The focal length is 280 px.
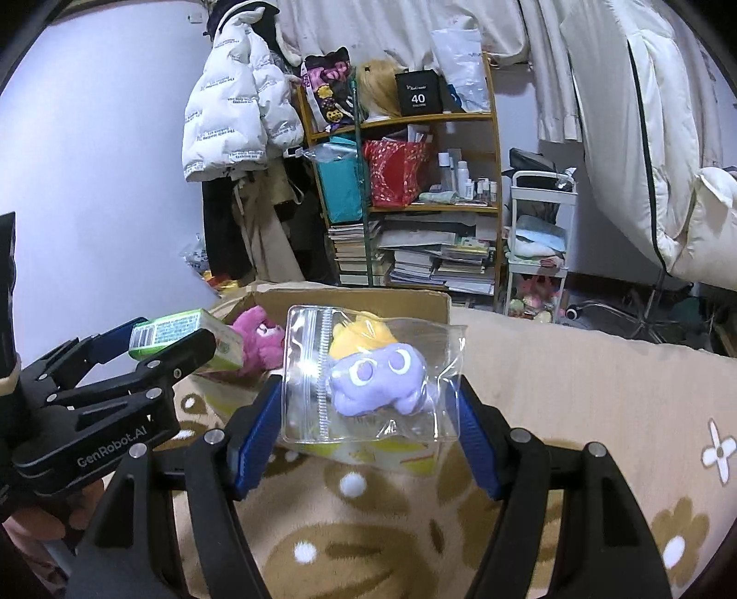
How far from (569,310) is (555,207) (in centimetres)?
40.5

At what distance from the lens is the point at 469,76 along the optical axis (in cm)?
63.3

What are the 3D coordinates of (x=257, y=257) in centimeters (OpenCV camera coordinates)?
(-47.8, -21.4, 116.9)

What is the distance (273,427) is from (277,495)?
0.674ft

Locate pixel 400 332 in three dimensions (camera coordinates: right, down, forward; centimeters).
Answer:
(1.4, 1.1, 12.2)

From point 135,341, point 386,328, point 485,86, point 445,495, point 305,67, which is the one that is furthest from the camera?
point 305,67

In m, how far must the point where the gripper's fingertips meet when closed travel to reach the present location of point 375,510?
0.167

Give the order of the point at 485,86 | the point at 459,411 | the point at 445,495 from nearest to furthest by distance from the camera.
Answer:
the point at 459,411
the point at 445,495
the point at 485,86

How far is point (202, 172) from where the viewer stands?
73.6cm

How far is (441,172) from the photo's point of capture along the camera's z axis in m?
0.934

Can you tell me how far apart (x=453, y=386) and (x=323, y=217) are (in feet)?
3.908

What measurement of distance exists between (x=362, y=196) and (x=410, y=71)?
0.490 metres

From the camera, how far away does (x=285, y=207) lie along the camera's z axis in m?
1.149

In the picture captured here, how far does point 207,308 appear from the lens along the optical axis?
125.2 cm

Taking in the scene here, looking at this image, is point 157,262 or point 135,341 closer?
point 135,341

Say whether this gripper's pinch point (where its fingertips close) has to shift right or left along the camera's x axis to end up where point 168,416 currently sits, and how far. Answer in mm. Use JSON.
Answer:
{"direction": "left", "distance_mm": 77}

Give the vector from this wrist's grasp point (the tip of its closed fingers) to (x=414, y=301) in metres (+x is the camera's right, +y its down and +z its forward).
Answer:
(0.048, -0.042, 0.160)

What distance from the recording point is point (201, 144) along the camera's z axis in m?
0.689

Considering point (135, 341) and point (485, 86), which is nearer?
point (135, 341)

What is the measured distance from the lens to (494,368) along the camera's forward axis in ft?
1.059

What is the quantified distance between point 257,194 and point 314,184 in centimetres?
27.3

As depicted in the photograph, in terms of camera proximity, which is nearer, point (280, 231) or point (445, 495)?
point (445, 495)

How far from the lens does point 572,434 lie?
0.218 m

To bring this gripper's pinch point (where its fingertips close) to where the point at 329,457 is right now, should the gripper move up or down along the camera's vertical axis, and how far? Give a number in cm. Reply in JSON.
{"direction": "down", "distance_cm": 11.2}

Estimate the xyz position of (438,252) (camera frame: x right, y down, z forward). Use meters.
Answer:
(0.268, -0.204, 1.040)

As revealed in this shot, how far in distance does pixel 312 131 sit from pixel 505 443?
1132 mm

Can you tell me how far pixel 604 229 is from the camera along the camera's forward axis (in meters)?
0.875
